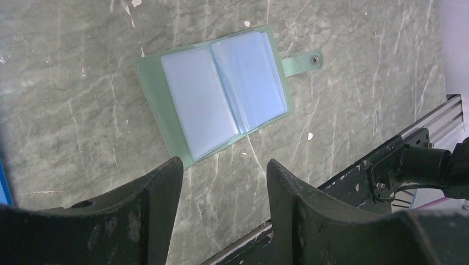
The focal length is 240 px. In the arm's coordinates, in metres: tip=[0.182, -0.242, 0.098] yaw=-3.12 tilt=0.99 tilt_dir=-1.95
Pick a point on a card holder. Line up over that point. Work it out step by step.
Card holder: at (221, 94)
Going straight down, the gripper lands at: (177, 151)
Error right in the image ≈ 0.035 m
Error up in the image ≈ 0.054 m
Image right, in the arm's axes = (cos(yaw), sin(yaw)) = (cos(-3.12), sin(-3.12)) = (-1.000, -0.022)
Image up, in the arm's axes = (-sin(yaw), cos(yaw)) = (0.022, -1.000)
Move = error right × image right + error up × image up = 0.035 × (-1.000, -0.022) + 0.054 × (0.022, -1.000) = (-0.034, -0.055) m
Target = tip + move = (0.182, -0.242) + (-0.034, -0.055) = (0.148, -0.297) m
Length of the move = √((-0.034)² + (-0.055)²) = 0.065 m
Lined up before moving (within 0.02 m)? 0.065 ≥ 0.02, so no
